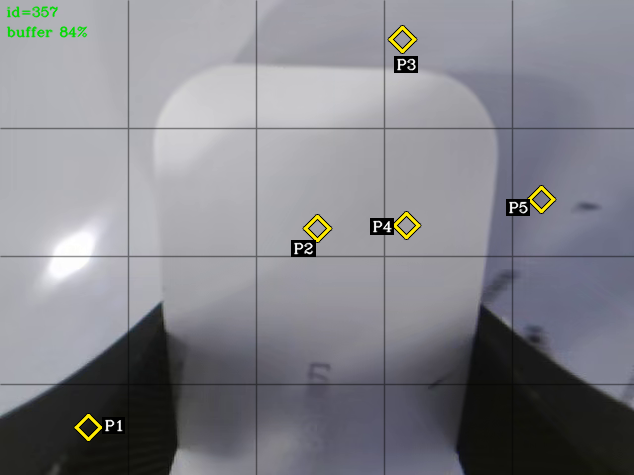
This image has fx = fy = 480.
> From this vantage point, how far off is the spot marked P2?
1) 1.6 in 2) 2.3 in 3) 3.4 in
3
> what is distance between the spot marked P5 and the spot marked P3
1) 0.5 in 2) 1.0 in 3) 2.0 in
3
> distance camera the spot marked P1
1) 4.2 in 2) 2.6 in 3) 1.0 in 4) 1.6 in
2
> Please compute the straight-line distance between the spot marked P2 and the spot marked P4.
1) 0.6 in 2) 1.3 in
1
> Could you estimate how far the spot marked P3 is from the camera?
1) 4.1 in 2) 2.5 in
1
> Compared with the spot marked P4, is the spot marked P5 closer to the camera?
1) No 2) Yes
1
